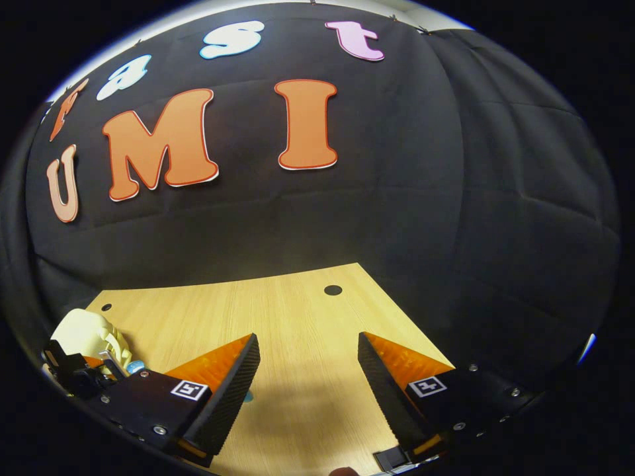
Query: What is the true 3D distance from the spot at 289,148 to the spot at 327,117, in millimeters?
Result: Approximately 156 mm.
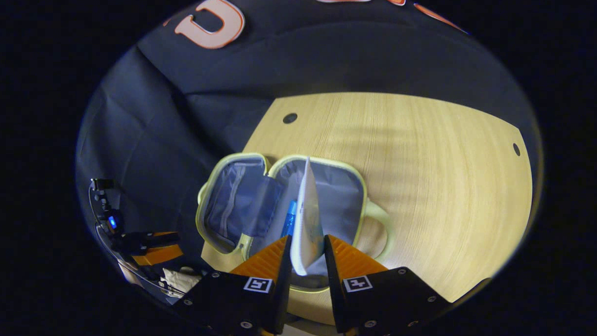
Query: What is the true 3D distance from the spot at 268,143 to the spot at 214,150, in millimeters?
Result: Approximately 499 mm.
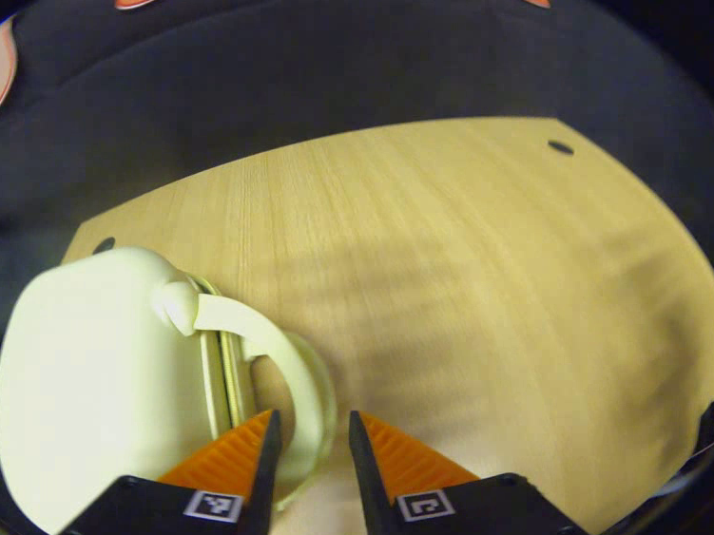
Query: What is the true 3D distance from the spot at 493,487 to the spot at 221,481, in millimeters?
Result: Approximately 84 mm.
